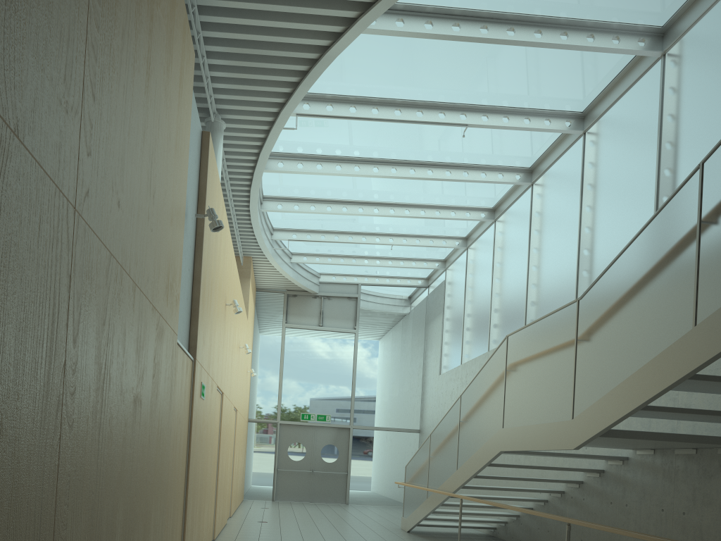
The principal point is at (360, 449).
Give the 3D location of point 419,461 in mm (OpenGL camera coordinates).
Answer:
(995, -202, -10004)

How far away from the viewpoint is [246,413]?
14926 mm

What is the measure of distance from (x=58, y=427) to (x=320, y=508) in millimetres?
12455

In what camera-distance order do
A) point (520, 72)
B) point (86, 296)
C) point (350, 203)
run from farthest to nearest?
point (350, 203), point (520, 72), point (86, 296)

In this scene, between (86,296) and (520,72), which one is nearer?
(86,296)

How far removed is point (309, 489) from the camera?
16.2 metres

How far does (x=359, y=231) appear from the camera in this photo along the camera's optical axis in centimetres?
1288

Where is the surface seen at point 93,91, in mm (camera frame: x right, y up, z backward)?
(-993, 1335, -2229)

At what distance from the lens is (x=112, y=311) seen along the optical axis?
264cm

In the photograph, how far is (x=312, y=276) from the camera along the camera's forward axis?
52.1 feet

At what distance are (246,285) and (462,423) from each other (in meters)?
7.28

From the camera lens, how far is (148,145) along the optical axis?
313cm

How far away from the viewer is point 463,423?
25.6 feet

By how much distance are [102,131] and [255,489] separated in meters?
13.9

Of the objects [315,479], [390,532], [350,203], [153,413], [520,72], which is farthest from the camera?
[315,479]

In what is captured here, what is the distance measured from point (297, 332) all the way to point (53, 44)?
1452 centimetres

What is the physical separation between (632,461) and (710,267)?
3602mm

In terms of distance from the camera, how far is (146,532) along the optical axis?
364 cm

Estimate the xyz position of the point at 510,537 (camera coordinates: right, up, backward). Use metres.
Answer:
(2.49, -1.47, -9.95)

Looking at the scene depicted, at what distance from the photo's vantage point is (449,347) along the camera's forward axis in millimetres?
14310

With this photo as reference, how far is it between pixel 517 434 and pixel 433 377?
9672 mm

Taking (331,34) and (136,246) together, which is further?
(331,34)

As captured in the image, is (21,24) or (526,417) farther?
(526,417)
